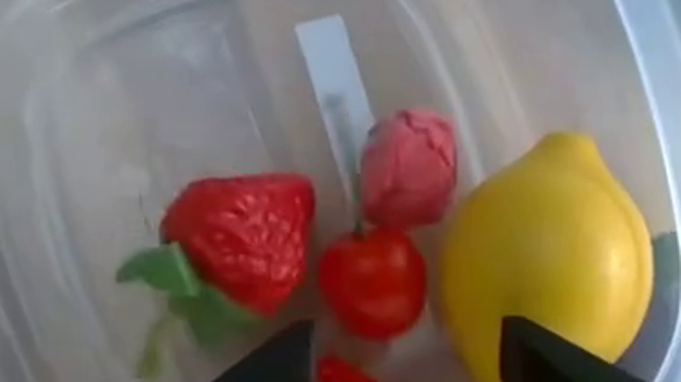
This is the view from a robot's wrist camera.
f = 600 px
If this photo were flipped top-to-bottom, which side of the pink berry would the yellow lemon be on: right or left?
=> Right
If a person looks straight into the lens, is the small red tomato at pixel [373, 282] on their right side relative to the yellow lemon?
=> Yes
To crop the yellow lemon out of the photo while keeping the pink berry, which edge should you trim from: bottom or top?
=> Bottom
